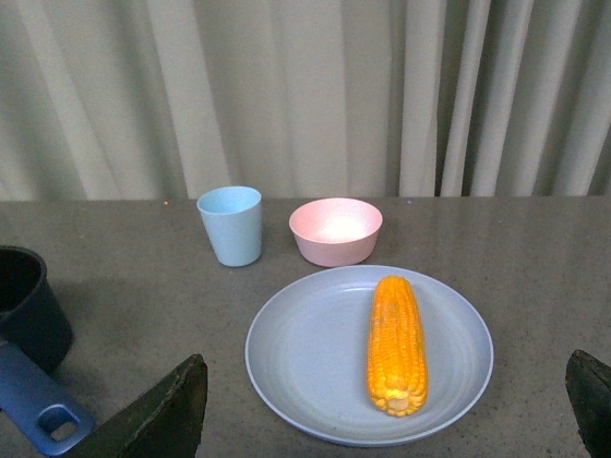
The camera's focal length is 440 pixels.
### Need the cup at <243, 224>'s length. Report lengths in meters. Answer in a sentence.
At full length, the cup at <243, 224> measures close to 0.101 meters.

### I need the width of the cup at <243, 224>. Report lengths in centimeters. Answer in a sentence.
The estimated width of the cup at <243, 224> is 6.6 centimeters.

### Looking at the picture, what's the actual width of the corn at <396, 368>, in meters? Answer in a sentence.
From the image, the width of the corn at <396, 368> is estimated at 0.047 meters.

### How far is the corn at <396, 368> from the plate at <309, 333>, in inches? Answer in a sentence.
Measured in 3D, the distance from the corn at <396, 368> to the plate at <309, 333> is 4.8 inches.

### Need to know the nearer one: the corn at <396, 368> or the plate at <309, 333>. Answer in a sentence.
In the comparison between the corn at <396, 368> and the plate at <309, 333>, the closer to the camera is the corn.

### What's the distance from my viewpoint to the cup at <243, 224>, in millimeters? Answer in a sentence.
The camera sees the cup at <243, 224> at a depth of 512 millimeters.

